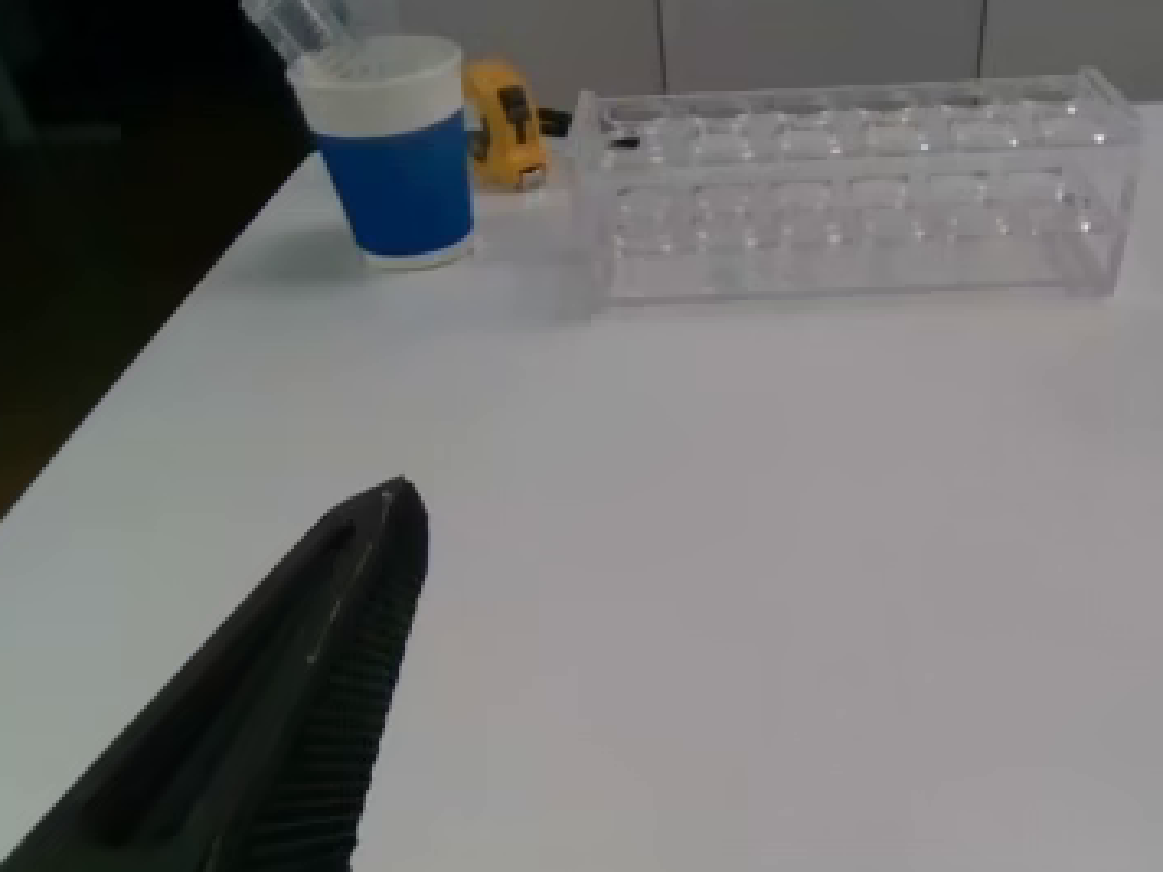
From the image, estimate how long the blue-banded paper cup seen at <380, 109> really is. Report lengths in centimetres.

10.9 centimetres

